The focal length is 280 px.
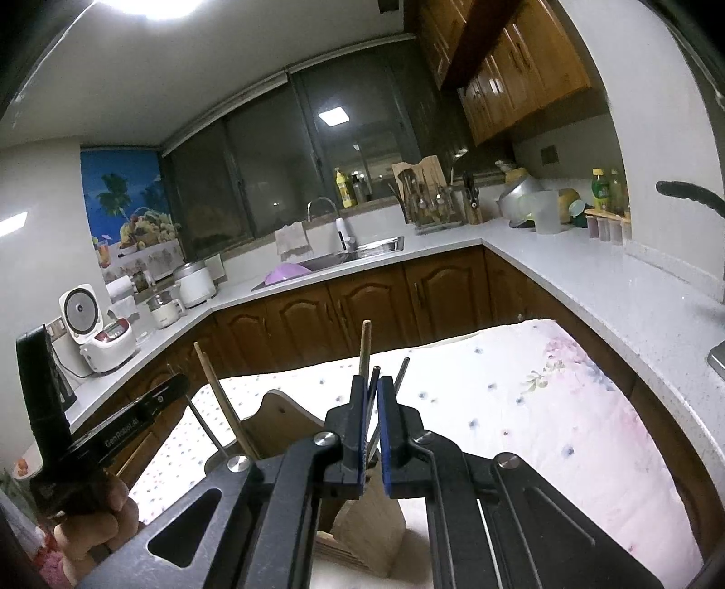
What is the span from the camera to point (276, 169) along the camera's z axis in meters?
1.745

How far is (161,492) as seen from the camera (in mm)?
293

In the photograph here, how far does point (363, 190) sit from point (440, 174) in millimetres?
491

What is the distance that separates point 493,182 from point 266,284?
144.2 cm

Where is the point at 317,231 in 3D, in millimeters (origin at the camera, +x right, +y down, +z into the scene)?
(-315, -503, 1699)

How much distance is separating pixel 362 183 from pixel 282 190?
1.979 ft

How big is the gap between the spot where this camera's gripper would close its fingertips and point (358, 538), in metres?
0.111

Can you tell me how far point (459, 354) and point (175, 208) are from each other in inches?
98.19

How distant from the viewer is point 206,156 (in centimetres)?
173.6

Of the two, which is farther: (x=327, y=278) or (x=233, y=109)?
(x=233, y=109)

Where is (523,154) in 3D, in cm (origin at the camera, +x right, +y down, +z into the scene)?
(96.5, -97.1, 133.4)

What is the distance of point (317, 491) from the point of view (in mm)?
63

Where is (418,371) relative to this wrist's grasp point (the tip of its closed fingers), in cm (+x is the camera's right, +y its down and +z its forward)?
(8.3, 6.5, 32.8)

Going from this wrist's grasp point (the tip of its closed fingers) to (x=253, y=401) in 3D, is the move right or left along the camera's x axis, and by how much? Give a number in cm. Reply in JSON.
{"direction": "left", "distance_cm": 23.2}

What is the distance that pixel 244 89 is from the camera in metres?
1.439

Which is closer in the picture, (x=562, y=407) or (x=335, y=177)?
(x=562, y=407)

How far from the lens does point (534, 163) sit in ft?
4.108

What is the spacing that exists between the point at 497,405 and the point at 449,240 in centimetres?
96.7

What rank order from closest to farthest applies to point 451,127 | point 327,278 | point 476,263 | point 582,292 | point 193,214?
point 582,292 < point 476,263 < point 327,278 < point 451,127 < point 193,214

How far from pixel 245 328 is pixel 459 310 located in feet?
3.560

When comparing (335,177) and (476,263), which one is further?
(335,177)

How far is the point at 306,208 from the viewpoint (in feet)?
5.932

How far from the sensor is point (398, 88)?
4.677 ft

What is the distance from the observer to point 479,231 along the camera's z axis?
3.957 feet

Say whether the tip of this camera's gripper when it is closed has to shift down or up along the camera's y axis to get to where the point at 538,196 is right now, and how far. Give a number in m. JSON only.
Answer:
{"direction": "up", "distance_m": 0.469}

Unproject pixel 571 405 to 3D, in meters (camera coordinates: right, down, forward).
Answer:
(0.264, 0.122, 0.276)

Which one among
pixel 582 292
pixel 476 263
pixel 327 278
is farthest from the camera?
pixel 327 278
